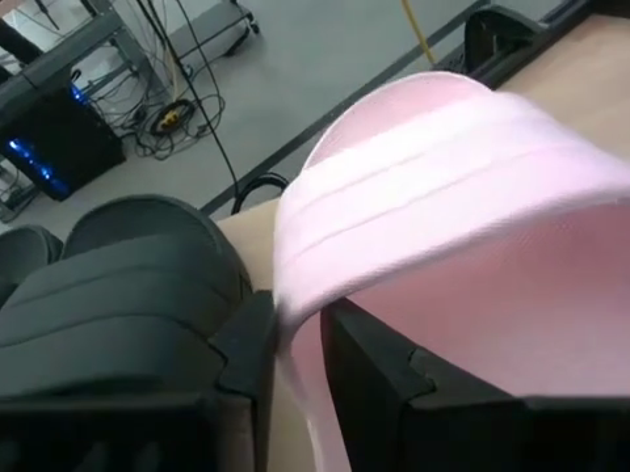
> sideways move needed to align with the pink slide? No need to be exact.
32 mm right.
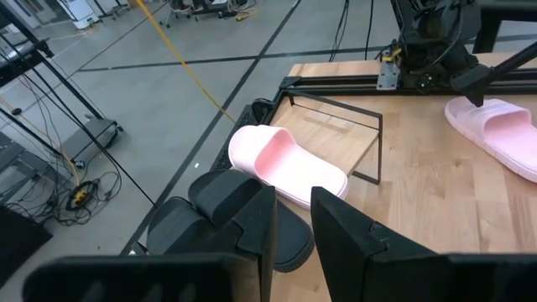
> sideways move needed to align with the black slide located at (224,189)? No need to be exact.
82 mm left.
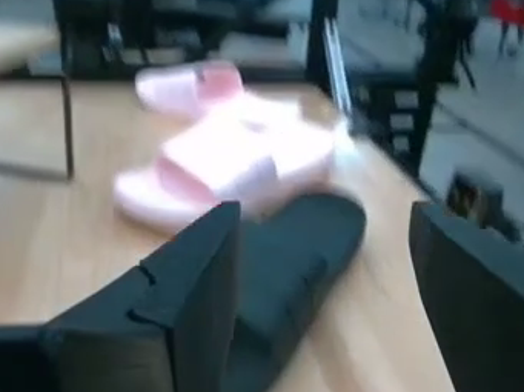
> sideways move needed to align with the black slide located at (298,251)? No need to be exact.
3 mm left.
